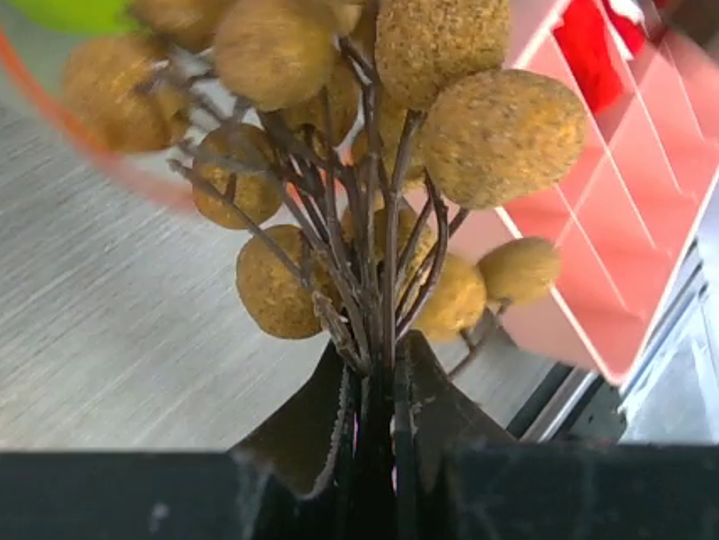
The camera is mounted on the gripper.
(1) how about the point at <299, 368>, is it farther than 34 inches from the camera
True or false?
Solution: false
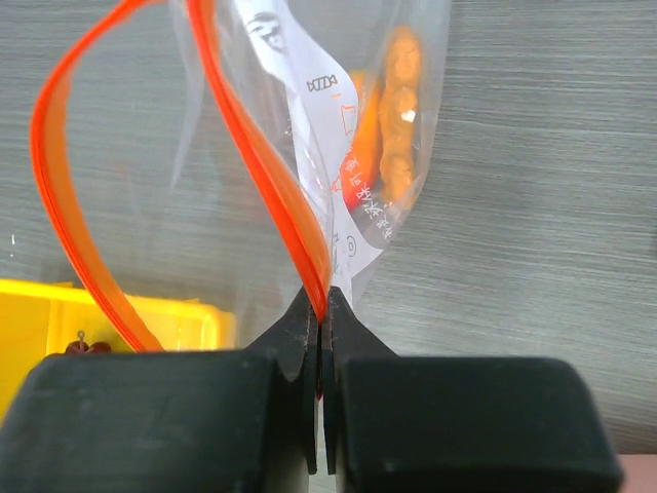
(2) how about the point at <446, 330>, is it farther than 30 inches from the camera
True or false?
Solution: false
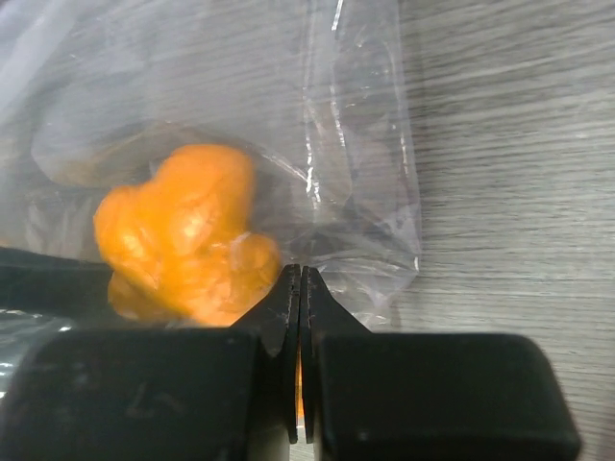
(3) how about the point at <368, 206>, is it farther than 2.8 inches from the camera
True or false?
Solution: true
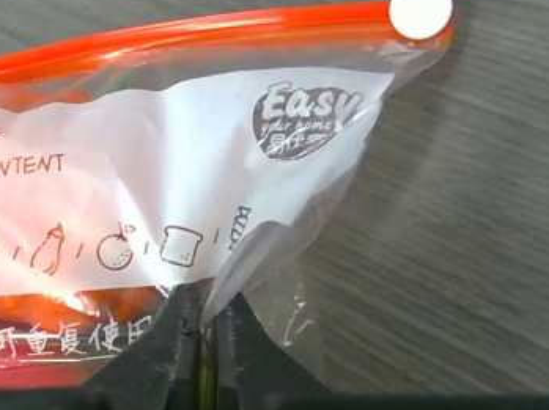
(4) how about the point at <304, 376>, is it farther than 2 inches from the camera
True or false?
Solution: true
